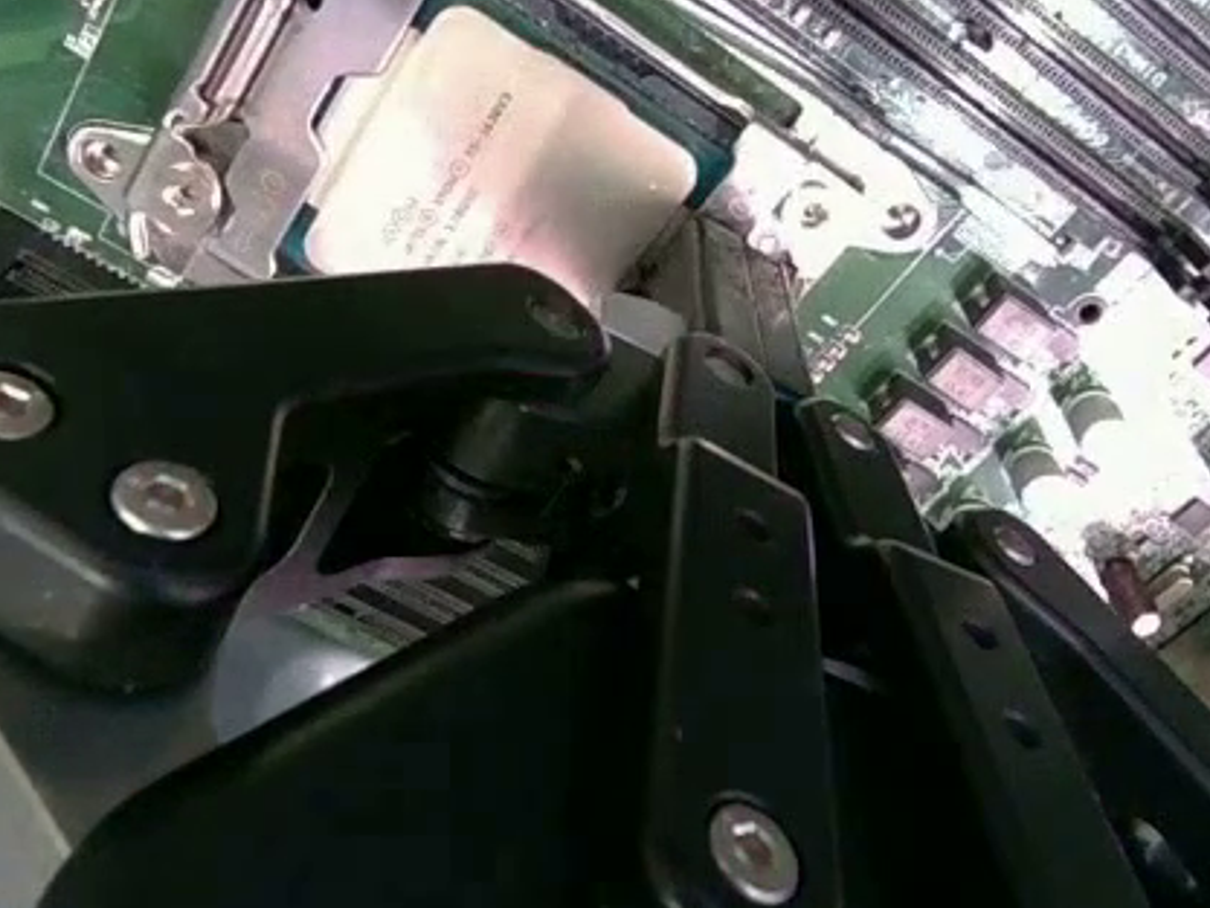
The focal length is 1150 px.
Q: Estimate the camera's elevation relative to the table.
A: 0.141 metres
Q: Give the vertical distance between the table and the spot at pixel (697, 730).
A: 0.096 metres
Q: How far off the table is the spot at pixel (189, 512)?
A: 0.086 metres
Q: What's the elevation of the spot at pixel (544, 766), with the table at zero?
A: 0.096 metres
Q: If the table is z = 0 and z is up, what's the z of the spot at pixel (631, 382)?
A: 0.042 metres
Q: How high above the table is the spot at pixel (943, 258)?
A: 0.000 metres
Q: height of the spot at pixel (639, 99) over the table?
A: 0.000 metres
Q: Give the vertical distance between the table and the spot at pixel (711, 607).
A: 0.083 metres
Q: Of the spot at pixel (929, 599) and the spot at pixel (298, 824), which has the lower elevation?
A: the spot at pixel (929, 599)
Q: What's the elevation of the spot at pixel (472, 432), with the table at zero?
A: 0.056 metres
